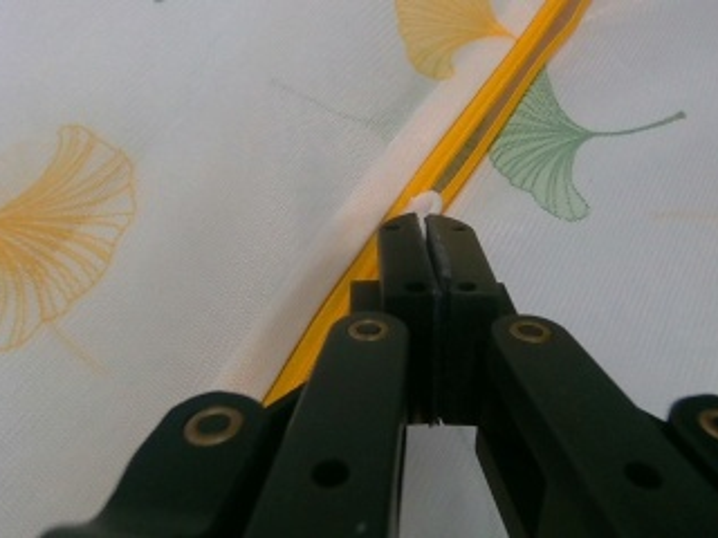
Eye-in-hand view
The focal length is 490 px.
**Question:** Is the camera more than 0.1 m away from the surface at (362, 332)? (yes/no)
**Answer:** no

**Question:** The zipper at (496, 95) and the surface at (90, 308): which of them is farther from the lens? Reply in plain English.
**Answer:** As for the zipper at (496, 95) and the surface at (90, 308), the farther away is the zipper at (496, 95).

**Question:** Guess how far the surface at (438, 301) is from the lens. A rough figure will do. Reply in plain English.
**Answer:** The camera sees the surface at (438, 301) at a depth of 0.08 m.

